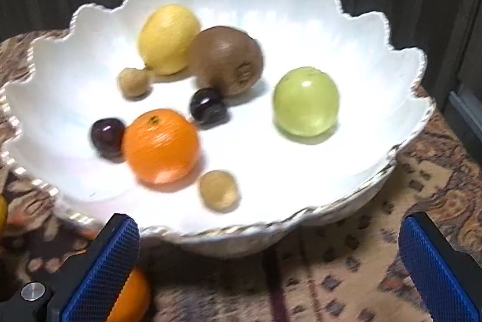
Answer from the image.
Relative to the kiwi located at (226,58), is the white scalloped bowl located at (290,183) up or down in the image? down
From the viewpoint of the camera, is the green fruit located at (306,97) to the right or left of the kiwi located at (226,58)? right
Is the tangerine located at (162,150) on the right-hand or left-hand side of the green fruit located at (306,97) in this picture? left
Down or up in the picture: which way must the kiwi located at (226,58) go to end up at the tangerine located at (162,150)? down
